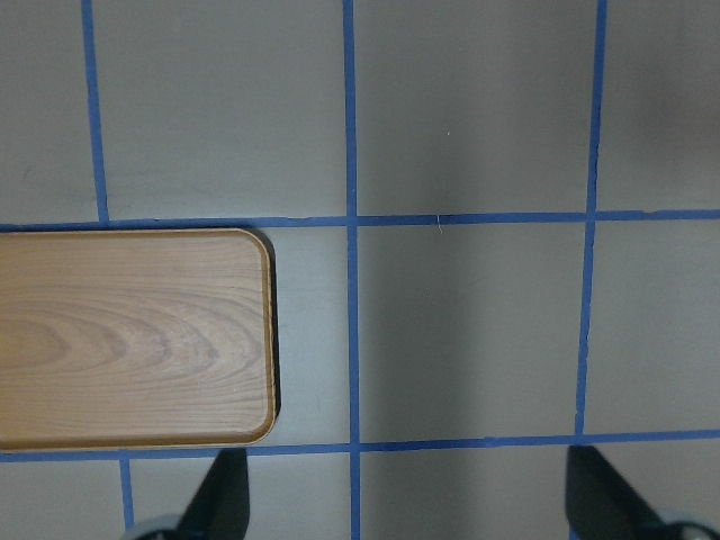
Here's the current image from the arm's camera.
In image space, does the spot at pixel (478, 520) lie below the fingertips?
yes
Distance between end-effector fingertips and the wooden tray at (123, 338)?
about 0.447 meters
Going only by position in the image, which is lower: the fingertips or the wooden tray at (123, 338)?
the fingertips
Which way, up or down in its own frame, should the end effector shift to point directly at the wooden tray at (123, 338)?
down
